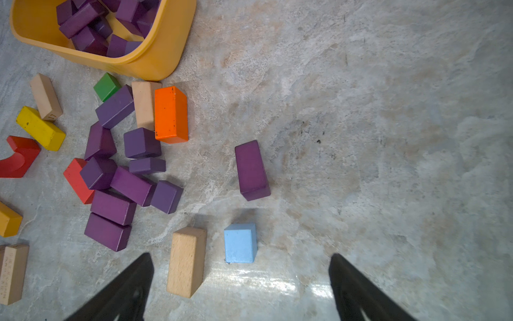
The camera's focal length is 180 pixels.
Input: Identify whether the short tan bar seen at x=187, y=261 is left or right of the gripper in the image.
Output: Easy: left.
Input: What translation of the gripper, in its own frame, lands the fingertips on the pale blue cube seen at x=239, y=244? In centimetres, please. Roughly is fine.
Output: Move the gripper 1 centimetre left, 8 centimetres down and 8 centimetres forward.
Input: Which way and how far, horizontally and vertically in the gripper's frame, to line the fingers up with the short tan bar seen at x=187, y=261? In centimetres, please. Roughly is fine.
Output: Aligning the claw with the short tan bar seen at x=187, y=261 in the gripper frame takes 7 centimetres left and 10 centimetres down.
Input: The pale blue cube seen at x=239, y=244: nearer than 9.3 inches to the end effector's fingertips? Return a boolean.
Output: true
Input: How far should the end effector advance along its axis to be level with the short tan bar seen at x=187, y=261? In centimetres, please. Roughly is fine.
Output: 8 centimetres in the pointing direction.
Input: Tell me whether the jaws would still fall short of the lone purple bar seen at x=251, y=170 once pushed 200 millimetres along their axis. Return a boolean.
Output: false
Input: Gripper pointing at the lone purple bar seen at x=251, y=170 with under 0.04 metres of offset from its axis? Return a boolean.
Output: true
